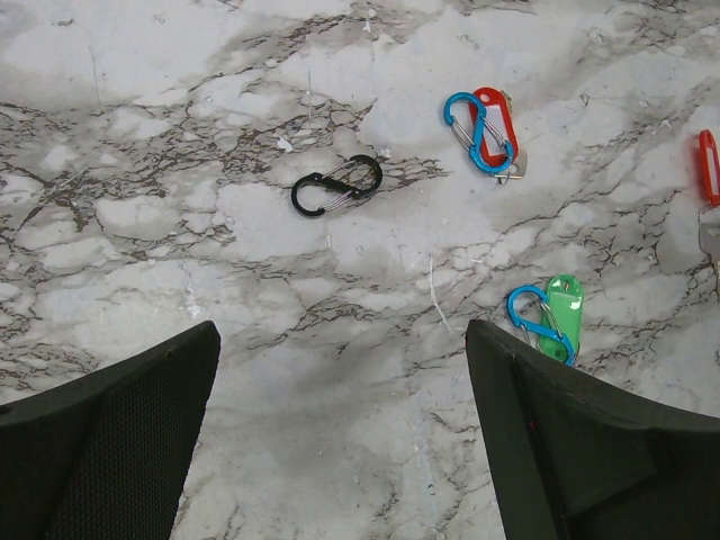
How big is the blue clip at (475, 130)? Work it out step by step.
Actual size ≈ 5.2 cm
Endpoints: (451, 95), (504, 170)
Size in the image = sqrt((504 - 451)^2 + (170 - 95)^2) = 92 px
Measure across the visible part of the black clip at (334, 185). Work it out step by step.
Actual size ≈ 5.1 cm
Endpoints: (292, 204), (379, 167)
Size in the image = sqrt((379 - 292)^2 + (204 - 167)^2) = 95 px
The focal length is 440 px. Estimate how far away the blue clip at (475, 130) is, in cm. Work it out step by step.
Depth = focal length * actual size / size in the image = 440 * 5.2 / 92 = 24.9 cm
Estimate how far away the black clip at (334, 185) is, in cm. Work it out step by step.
Depth = focal length * actual size / size in the image = 440 * 5.1 / 95 = 23.6 cm
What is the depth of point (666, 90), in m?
0.279
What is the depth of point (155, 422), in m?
0.102
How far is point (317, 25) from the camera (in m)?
0.247
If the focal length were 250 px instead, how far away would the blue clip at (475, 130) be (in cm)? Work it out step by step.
Depth = focal length * actual size / size in the image = 250 * 5.2 / 92 = 14.1 cm
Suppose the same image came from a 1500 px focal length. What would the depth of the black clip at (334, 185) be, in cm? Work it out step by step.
Depth = focal length * actual size / size in the image = 1500 * 5.1 / 95 = 80.5 cm
